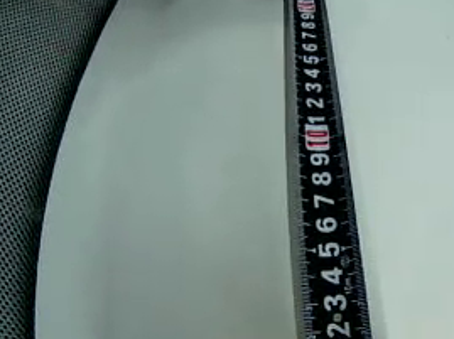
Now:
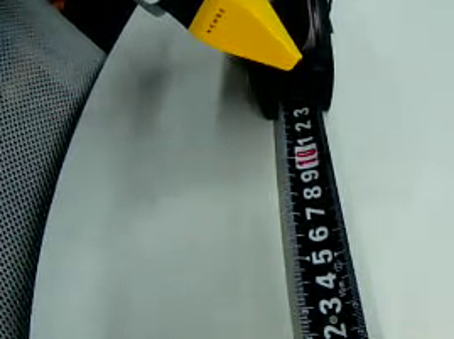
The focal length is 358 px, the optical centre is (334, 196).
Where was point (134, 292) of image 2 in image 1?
[161, 98]
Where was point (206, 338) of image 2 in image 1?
[218, 117]
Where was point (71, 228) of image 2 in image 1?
[109, 70]
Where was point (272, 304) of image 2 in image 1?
[273, 90]
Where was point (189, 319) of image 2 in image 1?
[206, 107]
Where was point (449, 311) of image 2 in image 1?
[412, 97]
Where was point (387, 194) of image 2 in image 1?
[366, 27]
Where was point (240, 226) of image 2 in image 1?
[252, 47]
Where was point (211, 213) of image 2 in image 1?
[230, 41]
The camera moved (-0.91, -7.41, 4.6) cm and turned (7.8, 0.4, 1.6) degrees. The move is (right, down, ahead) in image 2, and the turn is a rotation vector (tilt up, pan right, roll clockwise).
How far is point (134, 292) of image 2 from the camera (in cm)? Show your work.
Match in image 1: (161, 98)
Lens distortion: too large to triangulate
Depth by eye ≈ 14.5 cm
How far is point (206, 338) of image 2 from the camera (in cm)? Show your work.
Match in image 1: (218, 117)
Lens distortion: too large to triangulate
Depth by eye ≈ 13.4 cm
